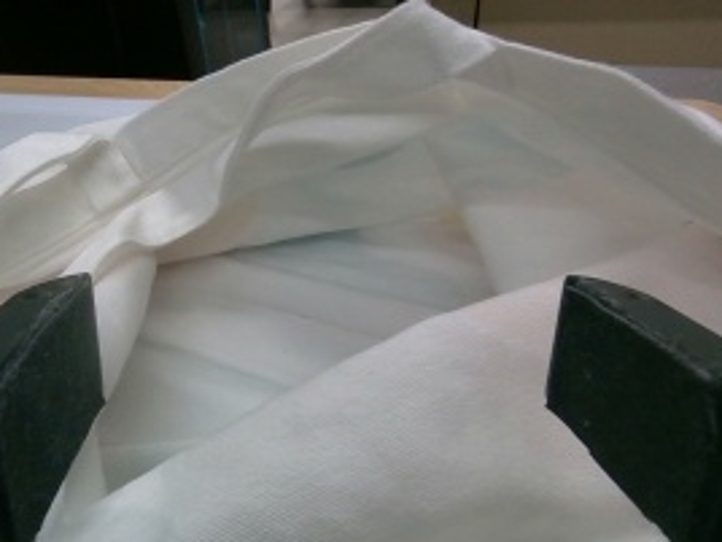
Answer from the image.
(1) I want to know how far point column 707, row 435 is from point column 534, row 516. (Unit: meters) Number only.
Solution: 0.077
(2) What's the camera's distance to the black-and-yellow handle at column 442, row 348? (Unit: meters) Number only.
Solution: Not visible
